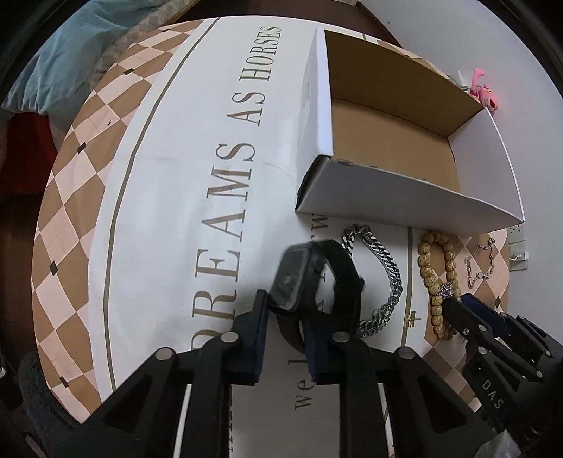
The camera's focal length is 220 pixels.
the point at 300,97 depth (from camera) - 16.0 cm
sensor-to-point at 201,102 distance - 15.0 cm
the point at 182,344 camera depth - 11.8 cm
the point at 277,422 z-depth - 11.4 cm
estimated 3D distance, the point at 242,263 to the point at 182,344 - 6.8 cm
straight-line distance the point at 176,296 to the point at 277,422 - 11.6 cm
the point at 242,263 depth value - 13.2 cm
